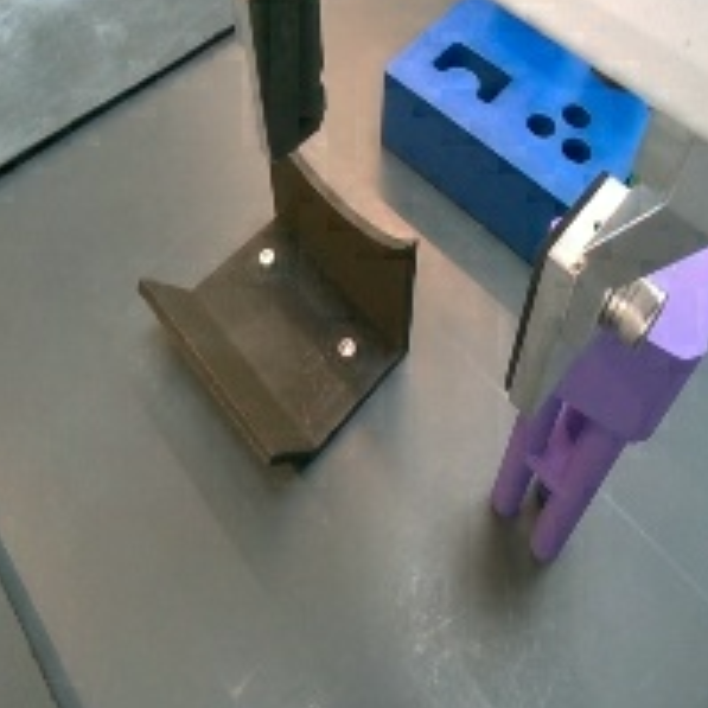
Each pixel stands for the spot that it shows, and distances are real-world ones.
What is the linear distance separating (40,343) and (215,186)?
0.459 feet

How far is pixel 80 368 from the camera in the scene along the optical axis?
341 mm

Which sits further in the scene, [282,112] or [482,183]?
[482,183]

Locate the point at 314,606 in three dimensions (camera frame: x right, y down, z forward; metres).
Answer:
(-0.019, 0.095, 0.278)

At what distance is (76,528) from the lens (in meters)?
0.30

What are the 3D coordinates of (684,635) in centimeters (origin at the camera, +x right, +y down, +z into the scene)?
(16.4, 10.5, 26.8)

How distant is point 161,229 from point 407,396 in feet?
0.64

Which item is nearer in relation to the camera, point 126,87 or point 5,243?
point 5,243

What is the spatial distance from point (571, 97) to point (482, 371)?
159 millimetres

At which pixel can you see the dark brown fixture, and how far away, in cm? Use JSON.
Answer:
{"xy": [289, 336], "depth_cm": 34.0}

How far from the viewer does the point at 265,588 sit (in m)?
0.28

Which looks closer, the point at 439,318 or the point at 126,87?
the point at 439,318

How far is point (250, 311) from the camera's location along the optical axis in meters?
0.35

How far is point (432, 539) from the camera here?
29.2 centimetres

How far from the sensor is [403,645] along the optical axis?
269mm

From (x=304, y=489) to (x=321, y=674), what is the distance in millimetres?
72

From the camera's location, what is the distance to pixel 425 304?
359 millimetres

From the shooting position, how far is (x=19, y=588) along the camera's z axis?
0.28 meters
